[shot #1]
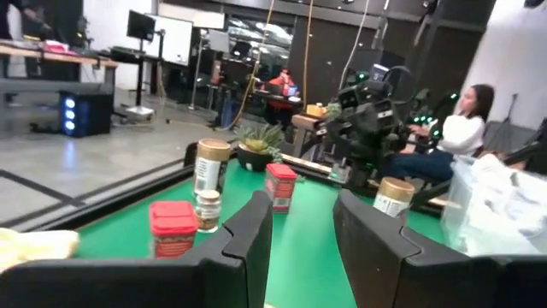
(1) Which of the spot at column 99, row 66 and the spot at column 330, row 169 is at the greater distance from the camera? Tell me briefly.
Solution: the spot at column 99, row 66
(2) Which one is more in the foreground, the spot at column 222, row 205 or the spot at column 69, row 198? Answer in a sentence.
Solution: The spot at column 222, row 205 is the nearer one.
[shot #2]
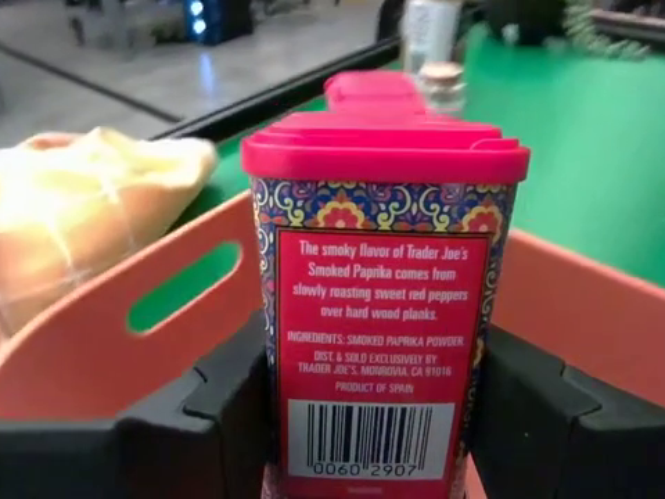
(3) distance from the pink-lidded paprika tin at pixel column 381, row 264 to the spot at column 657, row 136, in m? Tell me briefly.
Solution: Looks like 0.43 metres.
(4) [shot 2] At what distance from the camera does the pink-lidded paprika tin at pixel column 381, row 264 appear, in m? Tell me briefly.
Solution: Approximately 0.07 metres.
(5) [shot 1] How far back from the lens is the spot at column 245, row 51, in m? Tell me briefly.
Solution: 4.50 metres, roughly.
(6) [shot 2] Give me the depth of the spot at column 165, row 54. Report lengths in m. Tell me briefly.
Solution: 3.47 metres from the camera.
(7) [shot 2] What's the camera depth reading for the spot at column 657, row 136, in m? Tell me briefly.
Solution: 0.39 metres, roughly.
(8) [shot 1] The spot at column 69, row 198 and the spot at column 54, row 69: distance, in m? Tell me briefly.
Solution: Estimated: 2.14 metres.
